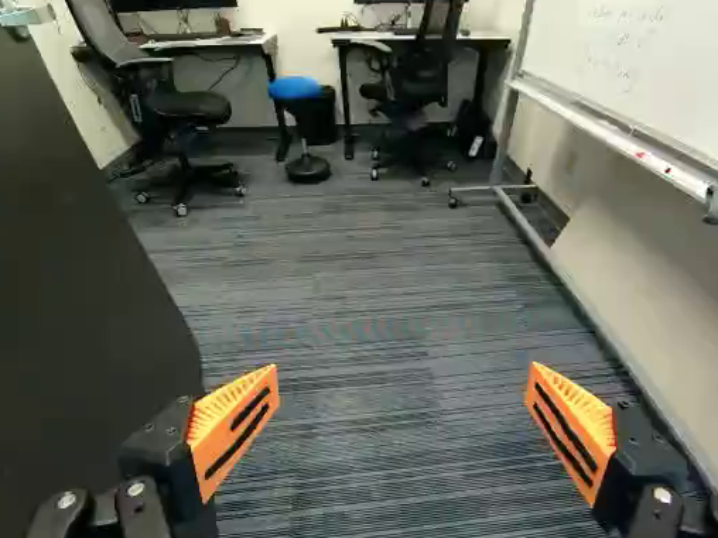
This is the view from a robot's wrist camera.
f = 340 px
> How far away does the blue stool at (296, 89) sit from the point where this was shot? In cm, please. No need to be exact.
214 cm.
> how far apart the wheeled whiteboard at (693, 57) and the blue stool at (296, 89)
In cm, please. No need to be exact.
190 cm.
> From where this photo was taken, how far away is the dark door at (41, 283)? In cm, please. No need to be exact.
54 cm.
> If I drew a straight line from the dark door at (41, 283) to point (574, 119), how long would it be? In cm, please. No need to be exact.
150 cm.
> What's the distance from my viewpoint to the wheeled whiteboard at (693, 57)? In cm, please. No need to be exact.
76 cm.
> Tell me how far into the scene point (417, 384) sits, measured from the camera. In cm, please. No need to be exact.
113 cm.
> Compute the norm of the vector from point (399, 301) to point (85, 57). In cm, please. No need to be exact.
275 cm.
> How far away from the viewer does point (573, 523) sit? In cm, please. No need to be exact.
77 cm.
